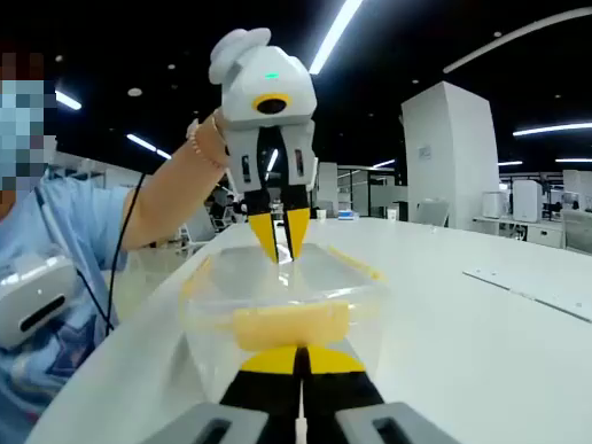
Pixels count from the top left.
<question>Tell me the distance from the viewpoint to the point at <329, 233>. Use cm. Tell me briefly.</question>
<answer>Looking through the camera, the point at <329, 233> is about 104.6 cm away.</answer>
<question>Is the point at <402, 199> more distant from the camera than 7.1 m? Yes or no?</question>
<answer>no</answer>
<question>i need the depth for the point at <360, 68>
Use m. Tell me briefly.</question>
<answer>The distance from the camera to the point at <360, 68> is 2.727 m.</answer>
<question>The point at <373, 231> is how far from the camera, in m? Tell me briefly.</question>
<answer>The camera sees the point at <373, 231> at a depth of 1.109 m.</answer>
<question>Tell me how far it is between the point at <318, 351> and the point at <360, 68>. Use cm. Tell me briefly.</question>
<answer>Taking depth into account, the point at <318, 351> and the point at <360, 68> are 351.9 cm apart.</answer>
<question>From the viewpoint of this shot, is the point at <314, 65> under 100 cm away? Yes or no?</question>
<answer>no</answer>
